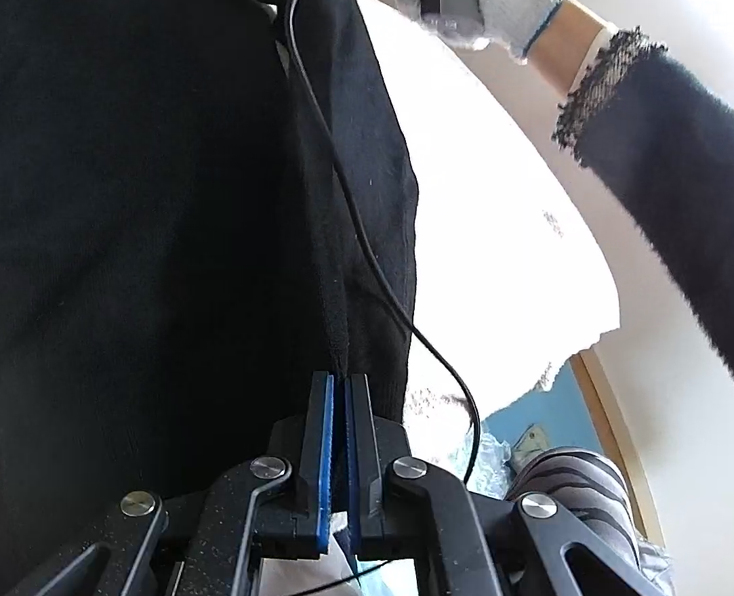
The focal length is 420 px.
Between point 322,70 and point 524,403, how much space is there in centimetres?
81.6

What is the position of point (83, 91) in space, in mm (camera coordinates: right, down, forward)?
(-140, -103, 153)

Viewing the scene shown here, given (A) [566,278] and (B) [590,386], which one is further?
(B) [590,386]

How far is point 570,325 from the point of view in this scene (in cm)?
37.2

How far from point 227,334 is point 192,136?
0.109 meters

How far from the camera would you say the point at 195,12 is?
231mm

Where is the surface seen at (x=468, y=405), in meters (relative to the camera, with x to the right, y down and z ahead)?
(0.059, 0.062, 0.229)

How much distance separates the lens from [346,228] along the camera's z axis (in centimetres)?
15.1

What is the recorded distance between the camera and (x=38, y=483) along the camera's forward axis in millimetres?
85

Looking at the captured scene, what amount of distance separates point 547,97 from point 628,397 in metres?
0.897

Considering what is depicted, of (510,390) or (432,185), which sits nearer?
(510,390)

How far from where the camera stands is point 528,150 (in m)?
0.596

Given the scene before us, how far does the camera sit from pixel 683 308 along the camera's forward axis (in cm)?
87.1

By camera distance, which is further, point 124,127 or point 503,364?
point 503,364

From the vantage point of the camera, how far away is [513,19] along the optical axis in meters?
0.205

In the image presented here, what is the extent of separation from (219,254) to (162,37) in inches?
6.53

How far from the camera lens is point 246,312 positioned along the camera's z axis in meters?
0.159

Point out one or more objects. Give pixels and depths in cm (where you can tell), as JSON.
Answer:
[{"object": "large black garment", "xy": [63, 191], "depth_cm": 13.0}, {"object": "black cable", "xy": [334, 157]}]
